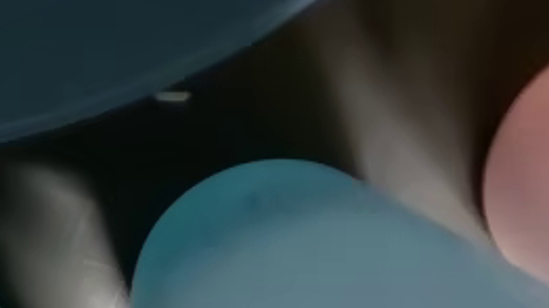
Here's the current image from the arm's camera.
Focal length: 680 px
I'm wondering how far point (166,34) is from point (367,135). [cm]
I'd say 7.0 cm.

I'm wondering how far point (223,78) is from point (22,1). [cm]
I'd say 4.7 cm.

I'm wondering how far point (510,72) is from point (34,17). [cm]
I'd say 10.0 cm.

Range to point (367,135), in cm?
Roughly 14.7 cm from the viewpoint.

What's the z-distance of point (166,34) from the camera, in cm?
I'd say 8.6 cm.

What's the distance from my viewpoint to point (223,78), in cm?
The camera is 13.4 cm from point (223,78).

